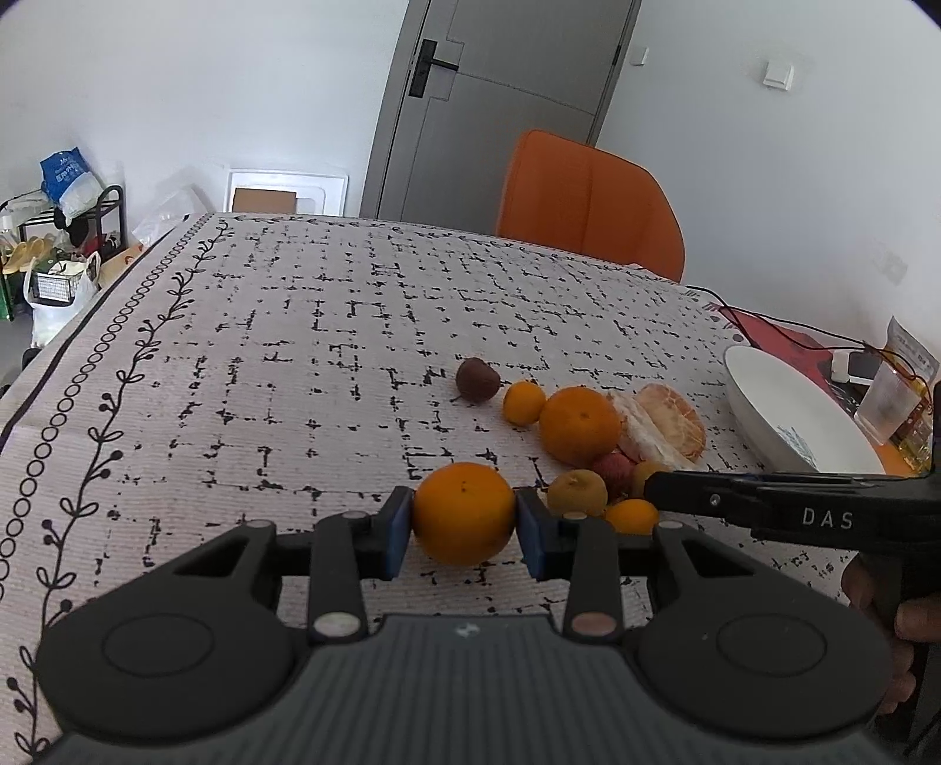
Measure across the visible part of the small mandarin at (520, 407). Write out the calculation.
Actual size ~ 2.6 cm
Endpoints: (513, 426), (532, 382)
Size in the image = sqrt((532 - 513)**2 + (426 - 382)**2) = 48 px
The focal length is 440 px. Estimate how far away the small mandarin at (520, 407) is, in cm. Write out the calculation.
Distance from the camera = focal length * actual size / size in the image = 440 * 2.6 / 48 = 23.8 cm
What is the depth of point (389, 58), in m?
1.208
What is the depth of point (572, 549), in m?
0.097
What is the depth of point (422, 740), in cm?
3.8
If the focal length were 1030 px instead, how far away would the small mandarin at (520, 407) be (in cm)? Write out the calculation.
Distance from the camera = focal length * actual size / size in the image = 1030 * 2.6 / 48 = 55.8 cm
